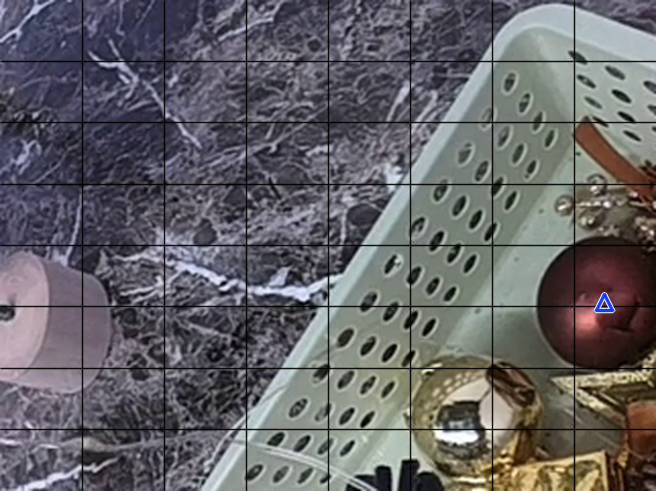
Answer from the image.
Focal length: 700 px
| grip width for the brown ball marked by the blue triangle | 4.6 cm. |
